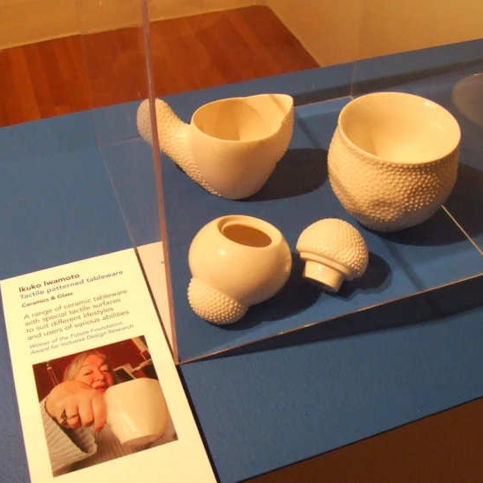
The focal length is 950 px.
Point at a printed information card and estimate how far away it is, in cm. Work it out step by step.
Location: (98, 377)
Edges: (48, 268), (146, 481)
Span in the image = sqrt((146 - 48)**2 + (481 - 268)**2) = 234 px
Actual span ~ 19.5 cm
Distance = focal length * actual span / span in the image = 950 * 19.5 / 234 = 79.2 cm
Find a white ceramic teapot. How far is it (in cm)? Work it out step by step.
Location: (226, 141)
Edges: (140, 134), (289, 141)
Span in the image = sqrt((289 - 140)**2 + (141 - 134)**2) = 149 px
Actual span ~ 13.7 cm
Distance = focal length * actual span / span in the image = 950 * 13.7 / 149 = 87.3 cm
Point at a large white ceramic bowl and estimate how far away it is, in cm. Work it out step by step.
Location: (394, 159)
Edges: (371, 228), (413, 96)
Span in the image = sqrt((413 - 371)**2 + (228 - 96)**2) = 139 px
Actual span ~ 12.5 cm
Distance = focal length * actual span / span in the image = 950 * 12.5 / 139 = 85.4 cm
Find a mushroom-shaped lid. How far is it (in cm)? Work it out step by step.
Location: (332, 253)
Edges: (309, 226), (355, 277)
Span in the image = sqrt((355 - 309)**2 + (277 - 226)**2) = 69 px
Actual span ~ 5.9 cm
Distance = focal length * actual span / span in the image = 950 * 5.9 / 69 = 81.2 cm
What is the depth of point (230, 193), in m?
0.891
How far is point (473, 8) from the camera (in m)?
0.948
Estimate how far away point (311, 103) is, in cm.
103.2
